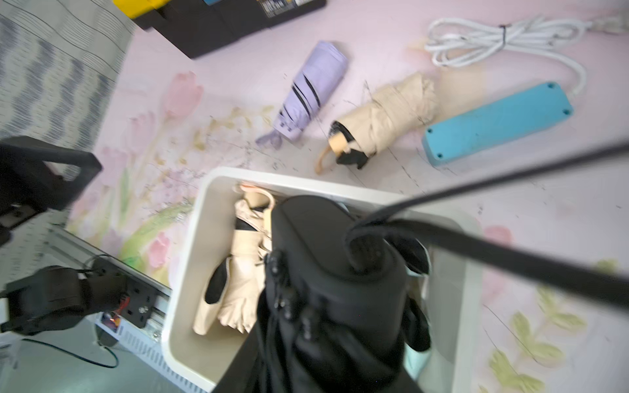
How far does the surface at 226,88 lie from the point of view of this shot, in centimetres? 47.2 cm.
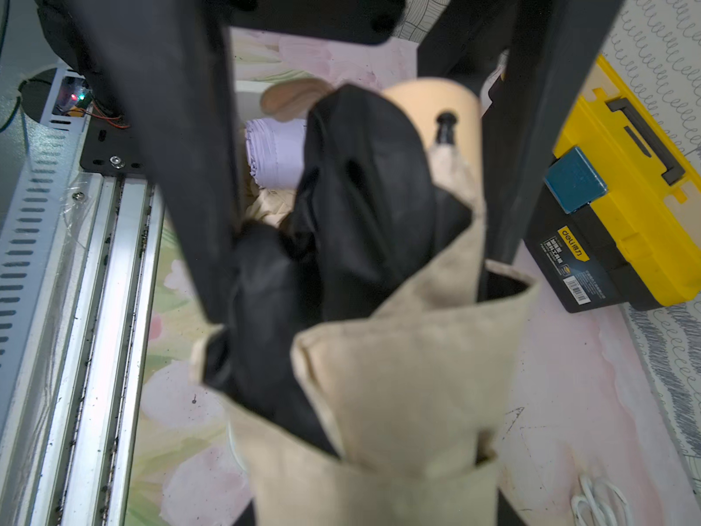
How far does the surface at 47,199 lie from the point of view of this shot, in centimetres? 33.3 cm.
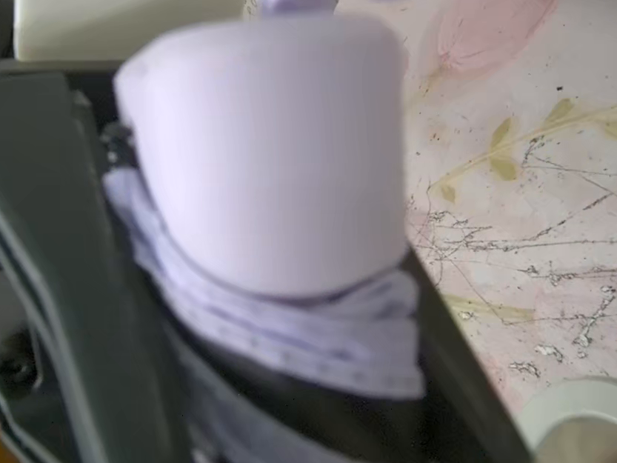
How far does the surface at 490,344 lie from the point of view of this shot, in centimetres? 37.3 cm.
